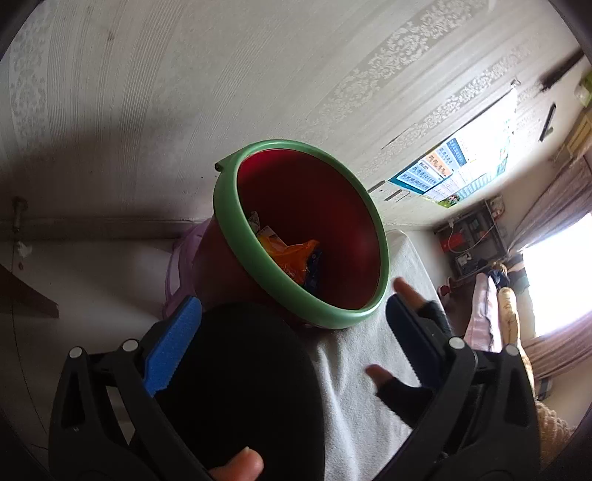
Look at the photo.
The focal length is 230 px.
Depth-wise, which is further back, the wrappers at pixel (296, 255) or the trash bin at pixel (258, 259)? the wrappers
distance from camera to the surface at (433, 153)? approx. 62 centimeters
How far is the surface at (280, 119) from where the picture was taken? approx. 36 centimeters
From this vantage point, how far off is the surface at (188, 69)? approx. 22 centimeters
